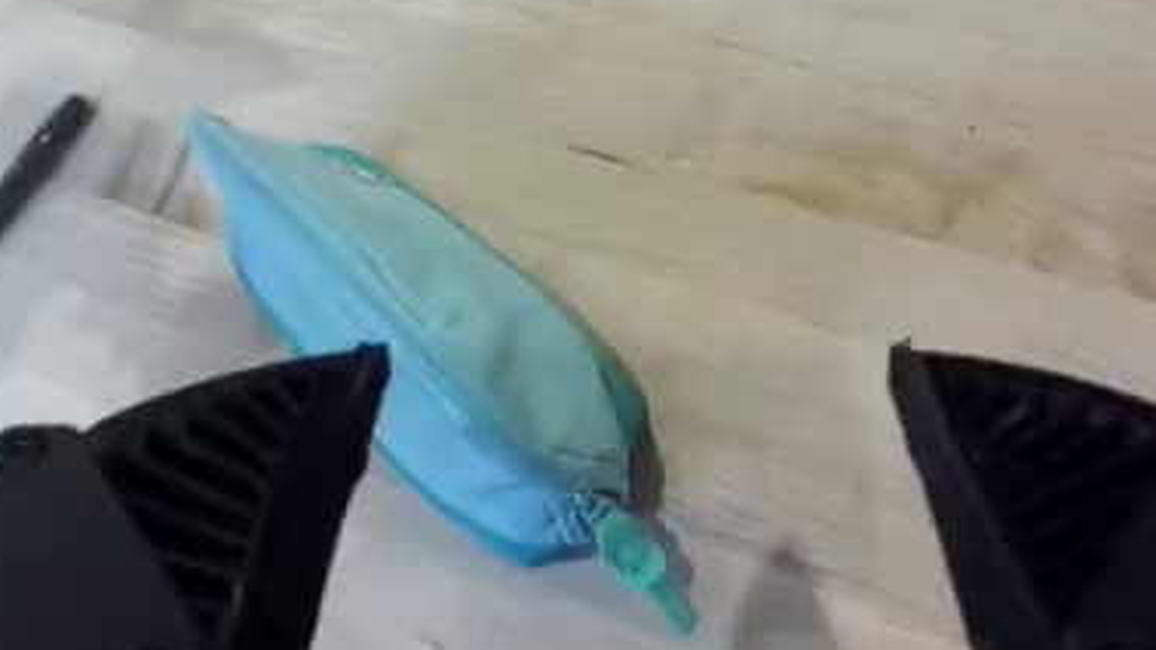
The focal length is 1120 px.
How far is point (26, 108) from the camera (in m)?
0.60
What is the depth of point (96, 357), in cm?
52.7
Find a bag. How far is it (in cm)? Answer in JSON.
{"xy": [510, 421], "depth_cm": 36.5}
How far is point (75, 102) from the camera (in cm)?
58.7
